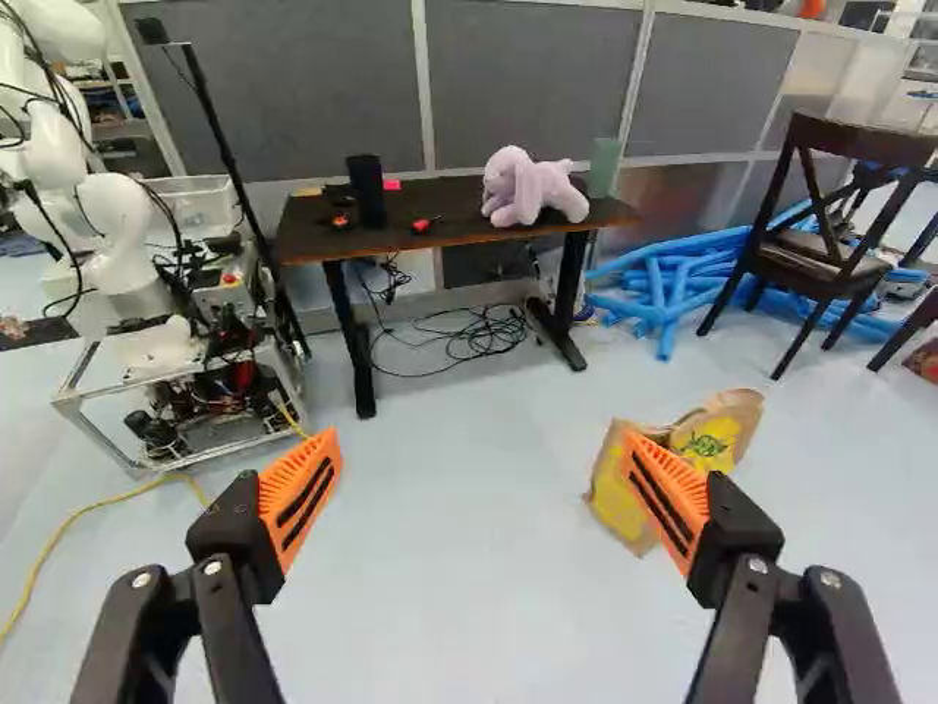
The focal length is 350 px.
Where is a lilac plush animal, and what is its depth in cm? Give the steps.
Position in the image: (535, 188)
Edge pixels: (484, 186), (573, 186)
Apparent size = 573 - 484 = 89 px
True size ~ 25.6 cm
Distance = focal length * true size / apparent size = 350 * 25.6 / 89 = 100.7 cm
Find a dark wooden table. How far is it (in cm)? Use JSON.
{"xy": [315, 236], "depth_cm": 95.7}
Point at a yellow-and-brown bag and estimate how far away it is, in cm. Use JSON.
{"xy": [723, 439], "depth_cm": 100.9}
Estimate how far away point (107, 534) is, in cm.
97.4
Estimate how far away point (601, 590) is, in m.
0.89
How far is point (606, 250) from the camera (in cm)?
190.2
